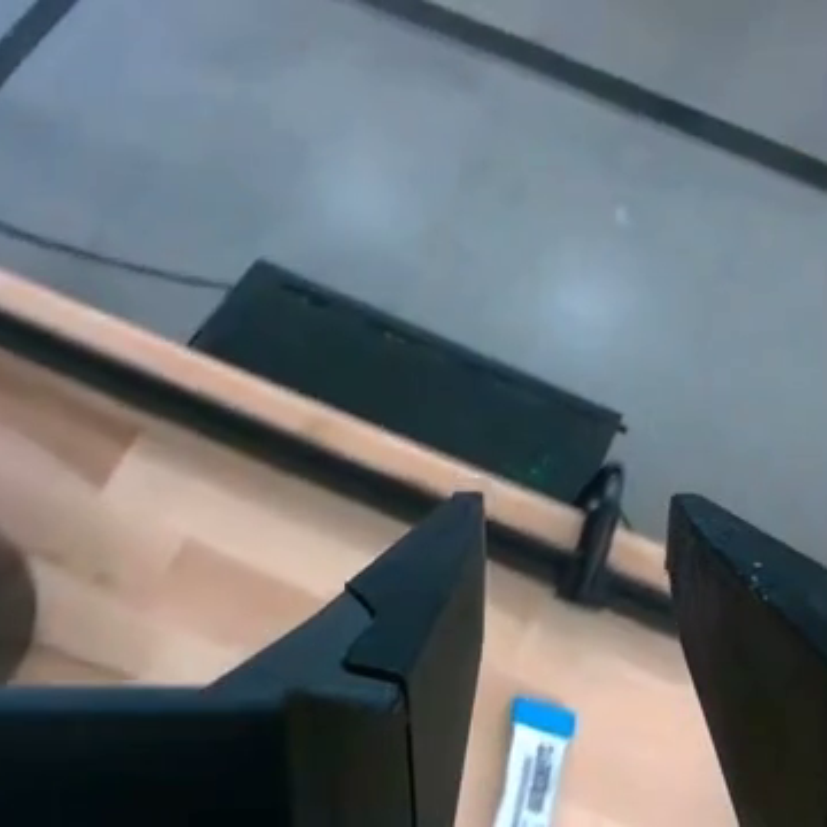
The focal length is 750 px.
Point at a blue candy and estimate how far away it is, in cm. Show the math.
Pixel: (534, 766)
Edge pixels: (505, 759), (562, 767)
Apparent span = √((562 − 505)² + (767 − 759)²) = 58 px
Physical span ≈ 2.9 cm
Distance from the camera = focal length × physical span / apparent span = 750 × 2.9 / 58 = 37.5 cm
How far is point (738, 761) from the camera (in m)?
0.081
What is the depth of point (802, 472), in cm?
133.0
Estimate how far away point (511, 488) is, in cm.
42.5
